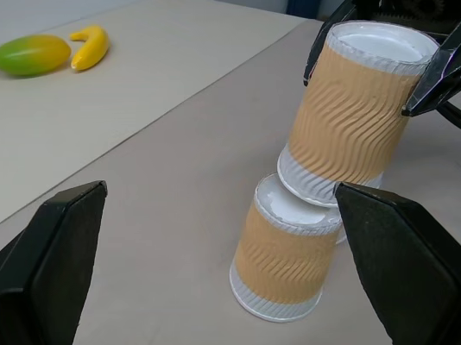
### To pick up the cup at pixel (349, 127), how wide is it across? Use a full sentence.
Width-wise, the cup at pixel (349, 127) comes in at 2.0 inches.

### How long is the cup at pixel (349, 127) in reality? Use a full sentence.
Based on the photo, the length of the cup at pixel (349, 127) is estimated at 3.8 inches.

